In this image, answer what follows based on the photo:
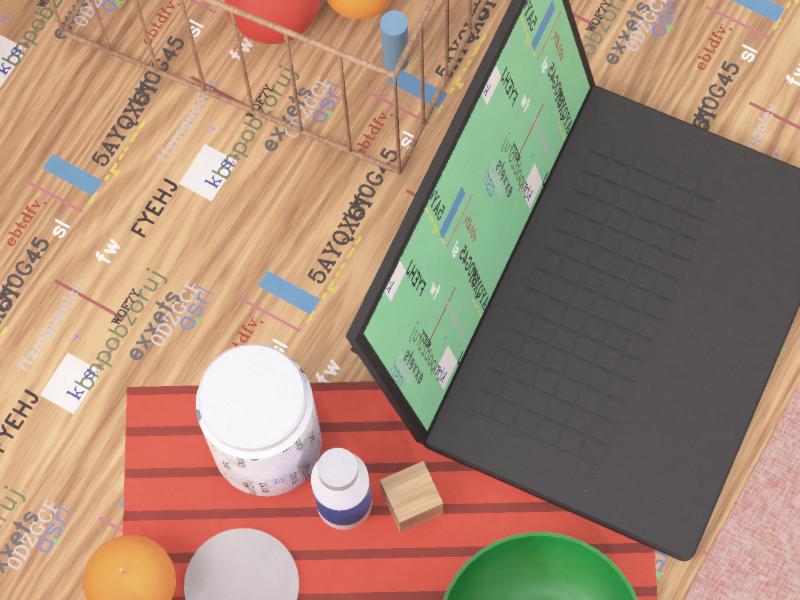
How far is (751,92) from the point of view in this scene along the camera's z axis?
1.725 m

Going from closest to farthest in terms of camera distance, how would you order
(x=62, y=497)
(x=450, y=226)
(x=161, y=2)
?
(x=450, y=226) < (x=62, y=497) < (x=161, y=2)

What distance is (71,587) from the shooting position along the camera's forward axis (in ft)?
5.243

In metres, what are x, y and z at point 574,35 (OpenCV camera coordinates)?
(0.141, -0.214, 1.637)

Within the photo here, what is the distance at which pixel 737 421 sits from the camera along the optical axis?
1618 mm

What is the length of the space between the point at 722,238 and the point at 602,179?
0.363 ft

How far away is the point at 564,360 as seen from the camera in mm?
1636

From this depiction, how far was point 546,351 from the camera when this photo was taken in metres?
1.640

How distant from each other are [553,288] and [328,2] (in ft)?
1.038

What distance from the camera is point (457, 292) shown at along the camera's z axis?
62.14 inches

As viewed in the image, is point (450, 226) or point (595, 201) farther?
point (595, 201)

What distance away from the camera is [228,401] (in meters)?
1.495

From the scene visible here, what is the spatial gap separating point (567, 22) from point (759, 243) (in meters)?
0.244

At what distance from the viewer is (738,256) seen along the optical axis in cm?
166.4

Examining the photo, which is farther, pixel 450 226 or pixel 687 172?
pixel 687 172

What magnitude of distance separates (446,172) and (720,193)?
304mm

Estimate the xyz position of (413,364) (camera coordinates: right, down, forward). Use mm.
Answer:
(10, 49, 1543)
